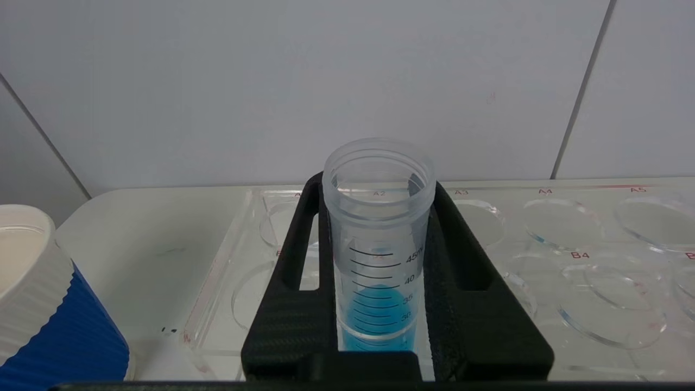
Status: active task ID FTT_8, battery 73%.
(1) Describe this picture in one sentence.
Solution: A black gripper holds a clear graduated tube with blue liquid in it, above a white table with a clear rack and a blue-and-white cup.
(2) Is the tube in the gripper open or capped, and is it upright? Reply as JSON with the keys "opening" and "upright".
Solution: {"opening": "open", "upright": true}
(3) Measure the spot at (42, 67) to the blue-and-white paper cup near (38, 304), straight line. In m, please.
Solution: About 0.21 metres, straight-line.
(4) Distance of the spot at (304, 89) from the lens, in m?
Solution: 0.24 metres or so.
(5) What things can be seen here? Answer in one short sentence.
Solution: There is a black gripper, a clear tube of blue liquid, a clear plastic rack with round holes, and a blue-and-white cup on a white table.
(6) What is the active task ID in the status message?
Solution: It is FTT_8.
